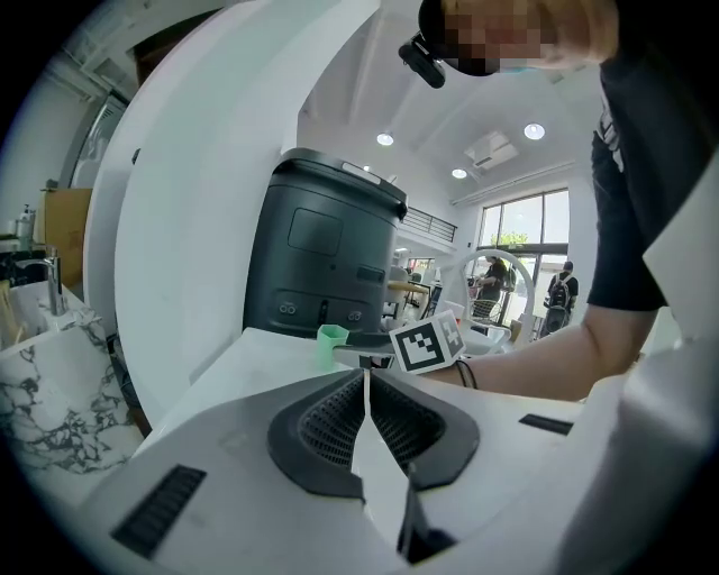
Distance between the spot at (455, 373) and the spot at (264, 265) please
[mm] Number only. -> 537
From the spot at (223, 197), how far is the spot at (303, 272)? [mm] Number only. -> 314
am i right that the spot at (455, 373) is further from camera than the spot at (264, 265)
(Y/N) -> N
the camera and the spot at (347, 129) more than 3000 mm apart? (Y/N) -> Y
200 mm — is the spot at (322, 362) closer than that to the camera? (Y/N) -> N
